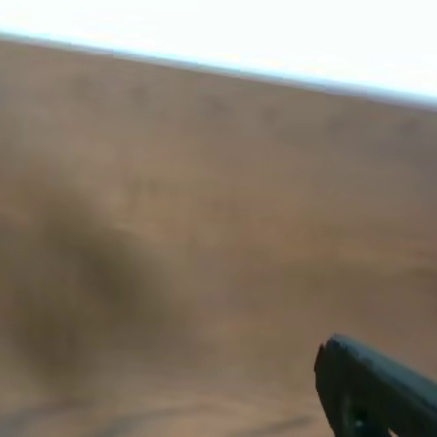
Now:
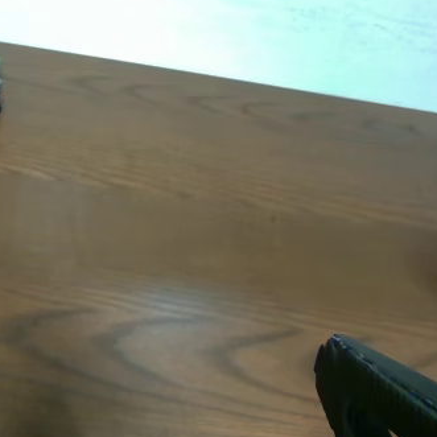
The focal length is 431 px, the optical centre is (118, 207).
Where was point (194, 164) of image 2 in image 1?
[205, 196]
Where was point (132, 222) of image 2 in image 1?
[132, 280]
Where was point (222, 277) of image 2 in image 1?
[230, 350]
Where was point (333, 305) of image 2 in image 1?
hidden
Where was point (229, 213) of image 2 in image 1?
[241, 262]
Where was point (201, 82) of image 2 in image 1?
[216, 79]
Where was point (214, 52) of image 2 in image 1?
[233, 44]
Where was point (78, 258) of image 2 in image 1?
[71, 332]
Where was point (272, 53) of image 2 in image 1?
[301, 46]
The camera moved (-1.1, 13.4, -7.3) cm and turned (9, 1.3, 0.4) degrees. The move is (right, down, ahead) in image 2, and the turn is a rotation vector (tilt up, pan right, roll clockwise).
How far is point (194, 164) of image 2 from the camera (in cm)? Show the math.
In image 1: (205, 196)
Lens distortion: small
Corrected for the turn = (205, 196) rotated by (-9, -1.3, -0.4) degrees = (196, 263)
Shift in y = 263 - 164 = 99 px
Pixels from centre = 263 - 207 = 56 px
Depth = (focal length × move down - pixels from centre × move ahead) / shift = (431 × 13.4 - 56 × (-7.3)) / 99 = (5775.4 - (-408.8)) / 99 = 6184.2 / 99 = 62.5 cm
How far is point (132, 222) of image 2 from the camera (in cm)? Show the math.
In image 1: (132, 280)
Lens distortion: small
Corrected for the turn = (132, 280) rotated by (-9, -1.3, -0.4) degrees = (123, 352)
Shift in y = 352 - 222 = 130 px
Pixels from centre = 352 - 207 = 145 px
Depth = (focal length × move down - pixels from centre × move ahead) / shift = (431 × 13.4 - 145 × (-7.3)) / 130 = (5775.4 - (-1058.5)) / 130 = 6833.9 / 130 = 52.6 cm
